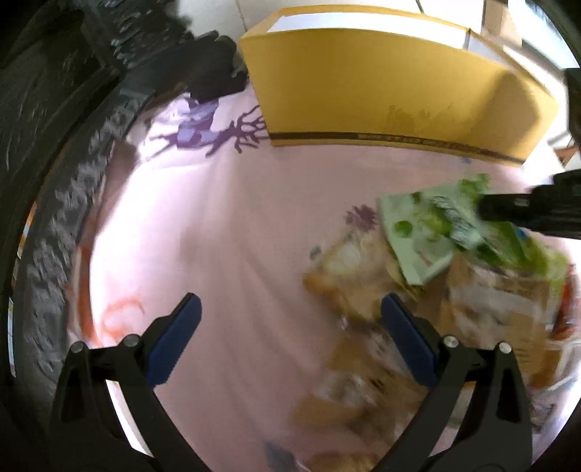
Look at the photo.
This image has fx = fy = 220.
nearest pick (pixel (377, 92), pixel (149, 345)): pixel (149, 345)
more remote of pixel (329, 318) and pixel (199, 283): pixel (199, 283)
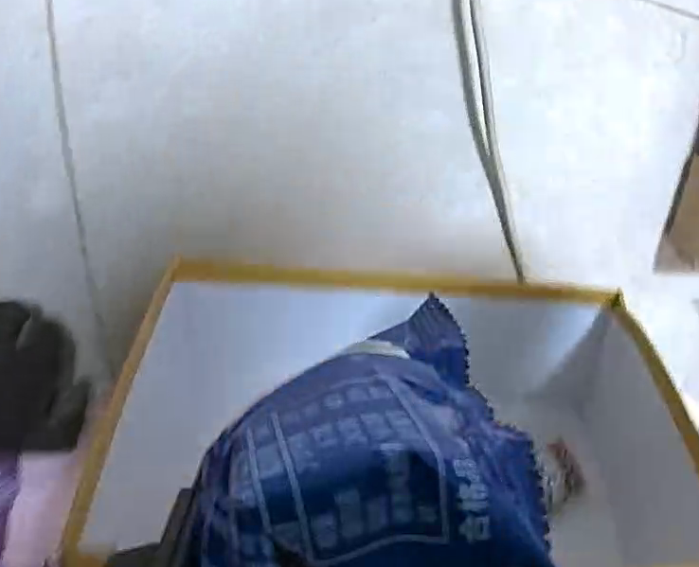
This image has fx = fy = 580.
nearest pick (pixel (56, 106), pixel (339, 452)): pixel (339, 452)
more remote of pixel (596, 291) and pixel (455, 424): pixel (596, 291)
